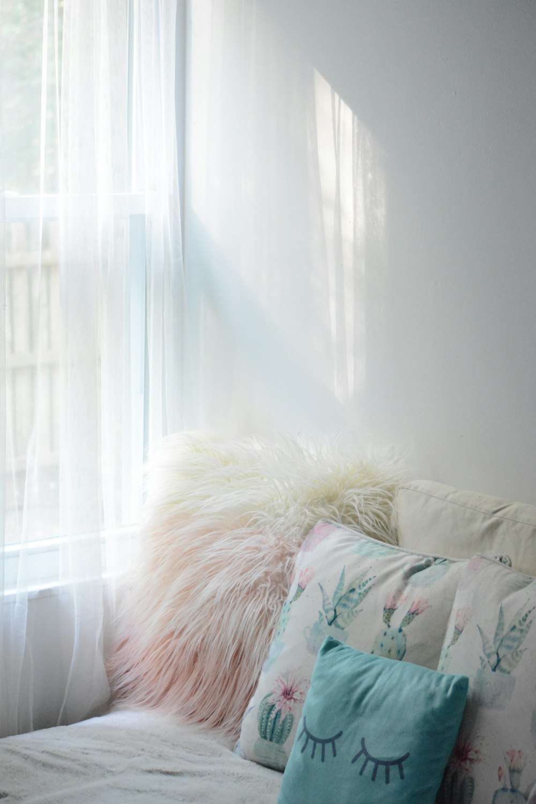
> What's the distance from my viewpoint to the window pane at (32,379)?
2.21 meters
> How far does point (162,134) sit from the cactus print pillow at (352,615)?
1.16 meters
> What's the z-distance of the cactus print pillow at (352,615) from the camera?
1.71 meters
> Under 3 meters from the camera, the fuzzy throw pillow at (229,563)? Return a boolean.
true
> The window pane at (32,379) is how far from the fuzzy throw pillow at (229,563)?
0.57 meters
> Point (260,142) is how far from point (474,34)?
0.62 meters
